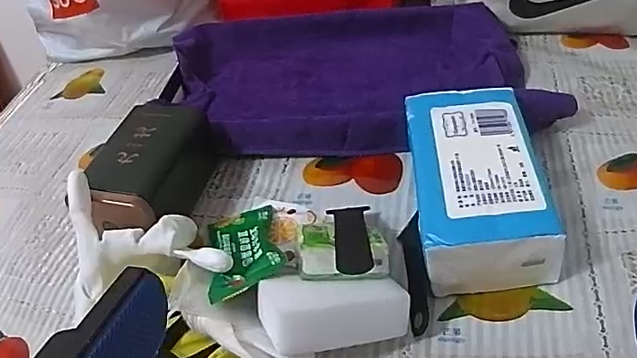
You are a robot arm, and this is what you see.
### Tallying items from right to left across the image, does the white foam block at 307,317 get tallied before the blue tissue pack?
No

### If a level laser beam moves downward across the image from its top, which of the blue tissue pack or the white foam block at 307,317 does it cross first?
The blue tissue pack

### In a pixel editor, which arrow, left or right, would you hold to drag a marker placed on the blue tissue pack over to the white foam block at 307,317?
Left

